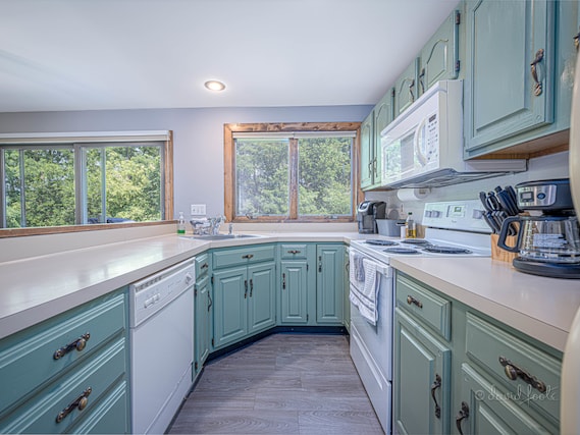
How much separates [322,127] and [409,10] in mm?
1359

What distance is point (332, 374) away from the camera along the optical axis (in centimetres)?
179

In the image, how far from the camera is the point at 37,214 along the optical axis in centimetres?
244

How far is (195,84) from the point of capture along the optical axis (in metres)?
2.28

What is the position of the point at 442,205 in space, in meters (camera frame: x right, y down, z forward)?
(1.04, -0.08, 1.85)

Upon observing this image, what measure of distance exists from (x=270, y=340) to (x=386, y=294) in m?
1.31

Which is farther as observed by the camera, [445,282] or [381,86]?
[381,86]

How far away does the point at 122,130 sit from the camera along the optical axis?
276 centimetres

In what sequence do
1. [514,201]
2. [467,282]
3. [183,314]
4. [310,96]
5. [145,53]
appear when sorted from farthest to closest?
[310,96] > [145,53] > [183,314] > [514,201] > [467,282]

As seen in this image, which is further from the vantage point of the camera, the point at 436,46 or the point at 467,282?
the point at 436,46

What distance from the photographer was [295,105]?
9.11ft

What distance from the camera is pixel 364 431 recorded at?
4.41ft

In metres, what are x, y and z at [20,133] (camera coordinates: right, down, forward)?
(-2.84, -0.88, 2.61)

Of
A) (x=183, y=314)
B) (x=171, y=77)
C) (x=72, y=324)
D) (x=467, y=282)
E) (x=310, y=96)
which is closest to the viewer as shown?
(x=72, y=324)

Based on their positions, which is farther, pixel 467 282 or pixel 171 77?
pixel 171 77

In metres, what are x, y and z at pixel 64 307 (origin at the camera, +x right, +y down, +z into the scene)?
(-0.57, 0.23, 0.63)

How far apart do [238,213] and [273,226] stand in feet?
1.39

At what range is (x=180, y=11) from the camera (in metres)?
1.46

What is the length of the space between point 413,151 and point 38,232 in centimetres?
208

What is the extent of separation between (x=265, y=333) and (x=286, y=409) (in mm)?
849

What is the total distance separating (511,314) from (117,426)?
121cm

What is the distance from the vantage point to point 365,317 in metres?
1.55

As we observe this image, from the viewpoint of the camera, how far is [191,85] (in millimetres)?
2291
